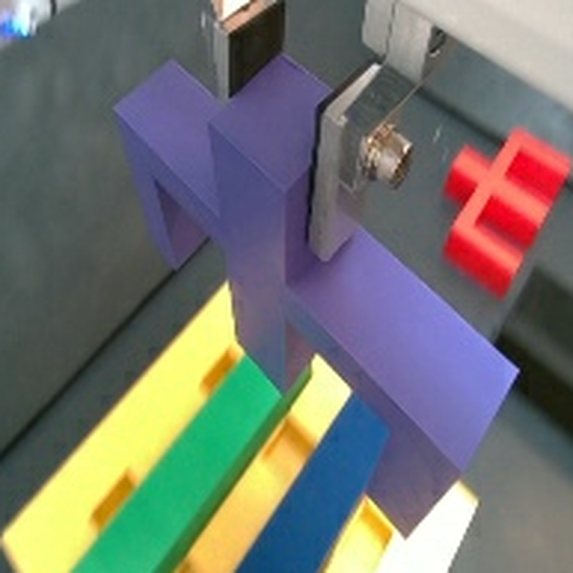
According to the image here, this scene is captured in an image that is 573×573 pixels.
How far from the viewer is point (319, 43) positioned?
58.0 centimetres

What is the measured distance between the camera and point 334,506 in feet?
0.970

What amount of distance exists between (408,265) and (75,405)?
0.339 meters

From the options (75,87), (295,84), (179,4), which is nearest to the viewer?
(295,84)

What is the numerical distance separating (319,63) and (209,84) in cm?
16.3

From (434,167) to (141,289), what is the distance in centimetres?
35.4

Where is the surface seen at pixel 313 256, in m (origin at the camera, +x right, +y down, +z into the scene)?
(0.009, -0.007, 0.157)

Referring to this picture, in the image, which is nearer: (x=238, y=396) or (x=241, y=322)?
(x=241, y=322)

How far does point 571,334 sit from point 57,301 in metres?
0.465

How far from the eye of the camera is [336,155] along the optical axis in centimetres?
11.8

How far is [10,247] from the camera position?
374 millimetres

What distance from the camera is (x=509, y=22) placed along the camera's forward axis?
0.062 meters

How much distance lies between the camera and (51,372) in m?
0.396

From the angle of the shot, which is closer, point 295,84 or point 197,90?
point 295,84

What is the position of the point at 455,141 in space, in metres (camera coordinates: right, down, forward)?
(0.208, -0.135, 0.584)

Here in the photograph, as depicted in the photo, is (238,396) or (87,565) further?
(238,396)

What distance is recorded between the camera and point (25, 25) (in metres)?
0.532

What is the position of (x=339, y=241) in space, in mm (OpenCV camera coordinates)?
(16, -10, 146)

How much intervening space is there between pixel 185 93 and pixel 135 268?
27.2 centimetres

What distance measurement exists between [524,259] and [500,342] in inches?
4.87

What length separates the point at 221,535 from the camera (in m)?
0.309

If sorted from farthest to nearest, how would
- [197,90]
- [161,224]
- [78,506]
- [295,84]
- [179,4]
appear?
1. [179,4]
2. [78,506]
3. [161,224]
4. [197,90]
5. [295,84]

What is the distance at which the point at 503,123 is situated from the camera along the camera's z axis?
579 millimetres
